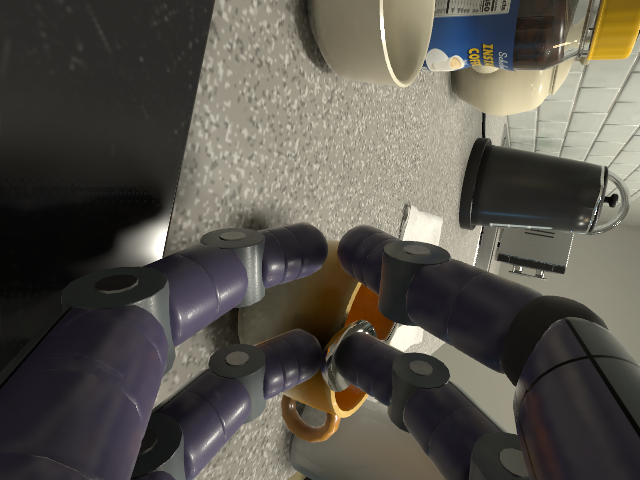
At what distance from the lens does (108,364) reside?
63mm

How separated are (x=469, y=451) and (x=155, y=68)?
144 mm

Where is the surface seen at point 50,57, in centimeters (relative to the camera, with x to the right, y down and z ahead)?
(-6.7, -4.6, 10.0)

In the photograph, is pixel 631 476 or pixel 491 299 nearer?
pixel 631 476

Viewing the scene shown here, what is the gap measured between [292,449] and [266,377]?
0.657 feet

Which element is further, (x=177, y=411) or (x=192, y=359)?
(x=192, y=359)

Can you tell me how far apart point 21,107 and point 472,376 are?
10.388 ft

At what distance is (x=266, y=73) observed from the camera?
0.658 ft

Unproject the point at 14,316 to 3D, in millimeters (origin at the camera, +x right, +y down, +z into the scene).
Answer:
(-80, 20, 105)

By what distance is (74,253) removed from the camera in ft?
0.378

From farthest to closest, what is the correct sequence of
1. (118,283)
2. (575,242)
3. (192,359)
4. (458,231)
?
(575,242), (458,231), (192,359), (118,283)

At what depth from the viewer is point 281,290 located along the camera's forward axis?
0.186m

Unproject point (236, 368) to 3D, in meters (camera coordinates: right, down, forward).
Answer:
(-0.028, 0.042, 0.133)

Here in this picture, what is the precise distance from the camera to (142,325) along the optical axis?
77 millimetres

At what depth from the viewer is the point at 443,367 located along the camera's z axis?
137mm

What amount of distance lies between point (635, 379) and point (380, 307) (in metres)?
0.066

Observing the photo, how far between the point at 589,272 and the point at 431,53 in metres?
2.818

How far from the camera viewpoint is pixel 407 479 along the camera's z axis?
0.865ft

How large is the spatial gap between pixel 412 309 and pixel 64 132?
0.104 m

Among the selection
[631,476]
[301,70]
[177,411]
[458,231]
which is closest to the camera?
[631,476]

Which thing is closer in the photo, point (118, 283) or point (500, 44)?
point (118, 283)

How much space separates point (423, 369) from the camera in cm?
13.5

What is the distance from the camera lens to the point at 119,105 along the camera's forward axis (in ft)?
0.389
